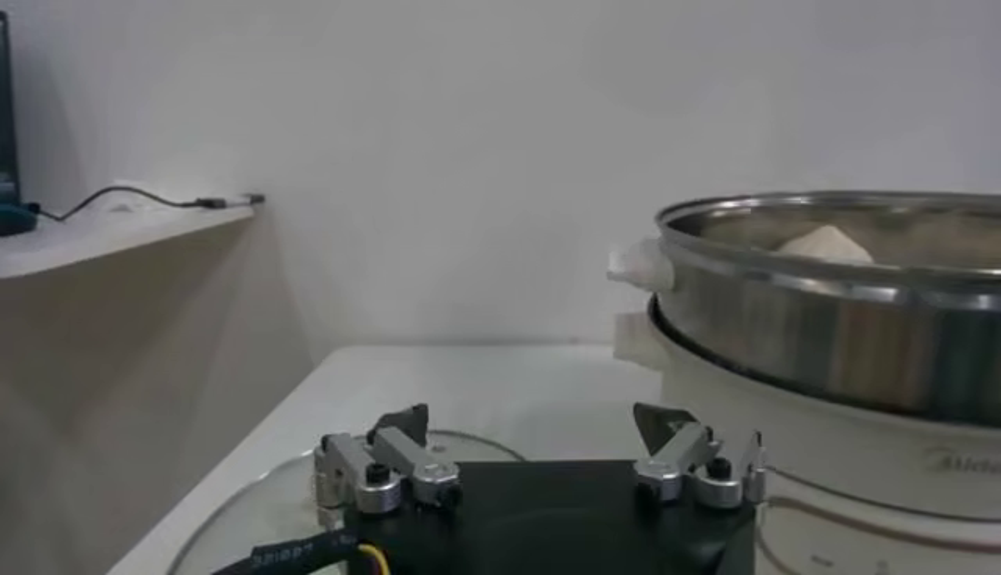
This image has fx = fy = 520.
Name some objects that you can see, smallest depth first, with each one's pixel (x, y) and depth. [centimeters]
stainless steel steamer pot: [915, 332], 23.5 cm
white electric cooker: [853, 491], 27.0 cm
white shelf: [88, 235], 50.6 cm

